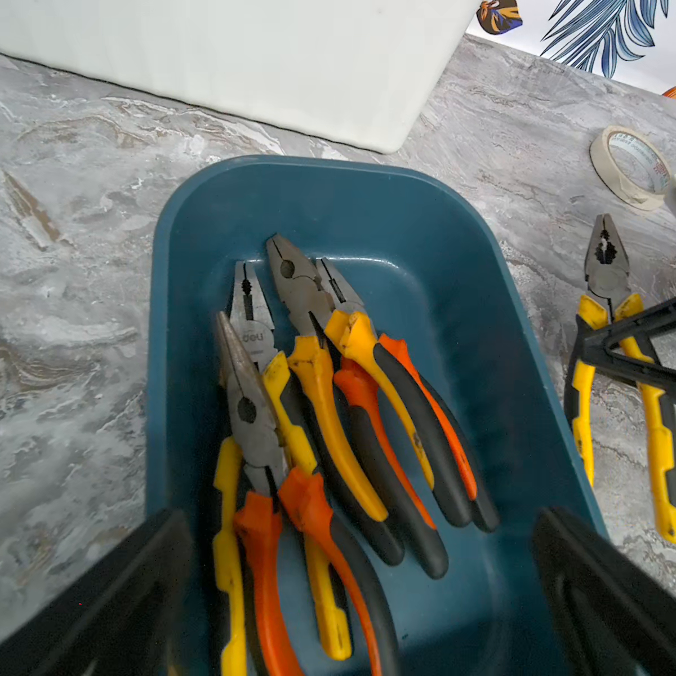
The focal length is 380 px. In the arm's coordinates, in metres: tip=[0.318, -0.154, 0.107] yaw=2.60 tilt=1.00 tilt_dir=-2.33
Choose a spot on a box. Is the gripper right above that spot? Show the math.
Box: pixel (415, 234)
Going straight down, the gripper lands at: (314, 534)
Offset right in the picture ≈ 0.053 m
Offset up in the picture ≈ 0.151 m
Picture right, in the arm's axes = (cos(yaw), sin(yaw)) = (cos(2.60), sin(2.60)) = (-0.857, 0.516)
Picture up, in the arm's axes = (-sin(yaw), cos(yaw)) = (-0.516, -0.857)
Move = offset right * picture right + offset up * picture up = 0.053 * (-0.857, 0.516) + 0.151 * (-0.516, -0.857) = (-0.123, -0.102) m
Goal = tip + move = (0.318, -0.154) + (-0.123, -0.102) = (0.195, -0.256) m
Length of the move = sqrt((-0.123)^2 + (-0.102)^2) = 0.160 m
Lined up (within 0.02 m)? 0.160 >= 0.02, so no
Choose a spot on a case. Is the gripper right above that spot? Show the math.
Case: pixel (238, 57)
Going straight down, the gripper lands at: (314, 534)
Offset right in the picture ≈ -0.063 m
Offset up in the picture ≈ 0.232 m
Picture right, in the arm's axes = (cos(yaw), sin(yaw)) = (cos(2.60), sin(2.60)) = (-0.857, 0.516)
Picture up, in the arm's axes = (-sin(yaw), cos(yaw)) = (-0.516, -0.857)
Move = offset right * picture right + offset up * picture up = -0.063 * (-0.857, 0.516) + 0.232 * (-0.516, -0.857) = (-0.066, -0.231) m
Goal = tip + move = (0.318, -0.154) + (-0.066, -0.231) = (0.252, -0.385) m
Length of the move = sqrt((-0.066)^2 + (-0.231)^2) = 0.240 m
Lined up (within 0.02 m)? 0.240 >= 0.02, so no
